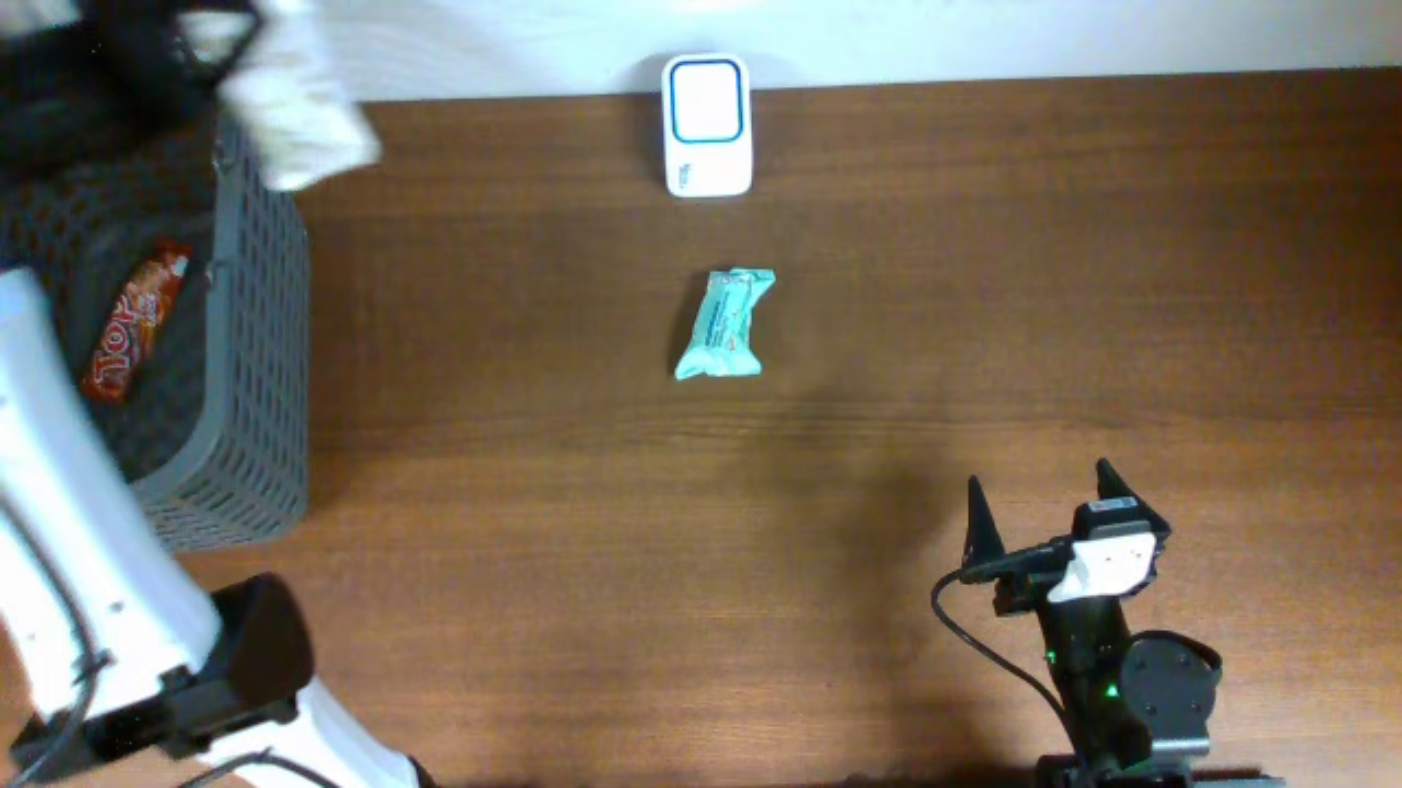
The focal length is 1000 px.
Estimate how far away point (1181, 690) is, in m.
0.596
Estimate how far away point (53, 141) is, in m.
0.448
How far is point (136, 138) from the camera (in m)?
0.476
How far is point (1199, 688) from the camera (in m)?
0.596
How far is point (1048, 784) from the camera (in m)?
0.701
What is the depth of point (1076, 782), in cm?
64.7
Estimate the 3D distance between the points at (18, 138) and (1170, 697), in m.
0.665
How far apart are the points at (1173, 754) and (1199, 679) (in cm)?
4.7
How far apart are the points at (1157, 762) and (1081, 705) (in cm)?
6.3
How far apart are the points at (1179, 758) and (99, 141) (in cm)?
67.9
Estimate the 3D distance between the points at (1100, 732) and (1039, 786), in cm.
7.2
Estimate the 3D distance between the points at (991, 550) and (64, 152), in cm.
59.9
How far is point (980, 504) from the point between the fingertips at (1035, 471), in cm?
6.1
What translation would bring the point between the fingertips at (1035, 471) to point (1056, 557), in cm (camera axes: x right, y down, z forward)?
-0.7, 5.5, -6.7
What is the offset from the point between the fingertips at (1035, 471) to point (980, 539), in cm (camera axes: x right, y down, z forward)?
-5.7, 4.5, -5.3
